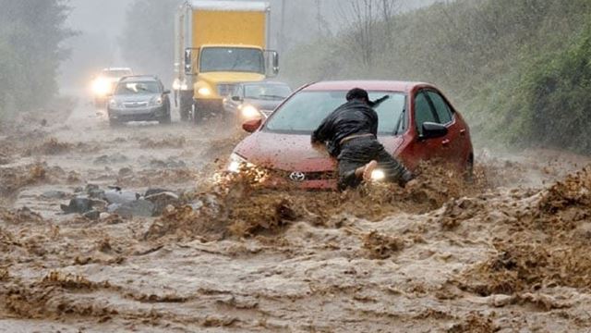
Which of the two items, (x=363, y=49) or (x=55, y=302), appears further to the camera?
(x=363, y=49)

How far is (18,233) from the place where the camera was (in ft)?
32.4

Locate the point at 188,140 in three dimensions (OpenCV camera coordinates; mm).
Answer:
(-2553, -630, 25797)

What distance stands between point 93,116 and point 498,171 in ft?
88.4

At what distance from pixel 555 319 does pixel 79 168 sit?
14121mm

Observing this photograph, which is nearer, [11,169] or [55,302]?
[55,302]

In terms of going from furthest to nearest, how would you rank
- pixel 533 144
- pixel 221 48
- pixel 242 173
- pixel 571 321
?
pixel 221 48
pixel 533 144
pixel 242 173
pixel 571 321

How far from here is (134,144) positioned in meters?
25.2

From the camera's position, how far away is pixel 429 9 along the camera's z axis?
138 ft

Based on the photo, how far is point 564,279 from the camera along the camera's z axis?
6.84m

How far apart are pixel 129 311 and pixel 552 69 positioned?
15.7 m

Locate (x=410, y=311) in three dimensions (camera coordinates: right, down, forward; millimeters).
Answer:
(684, 860, 6410)

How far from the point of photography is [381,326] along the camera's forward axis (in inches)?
245

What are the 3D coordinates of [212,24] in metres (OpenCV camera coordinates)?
(-2.33, -4.00, 30.41)

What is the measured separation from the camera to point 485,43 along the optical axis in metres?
31.6

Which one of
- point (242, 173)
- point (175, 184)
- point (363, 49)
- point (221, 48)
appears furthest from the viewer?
point (363, 49)

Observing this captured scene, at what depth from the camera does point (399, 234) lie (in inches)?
328

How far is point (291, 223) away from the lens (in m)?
8.73

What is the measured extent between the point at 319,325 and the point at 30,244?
3341mm

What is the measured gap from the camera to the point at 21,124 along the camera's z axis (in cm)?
3466

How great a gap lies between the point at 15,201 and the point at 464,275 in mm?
8815

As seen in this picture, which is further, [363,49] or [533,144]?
[363,49]

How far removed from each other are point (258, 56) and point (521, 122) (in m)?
10.5
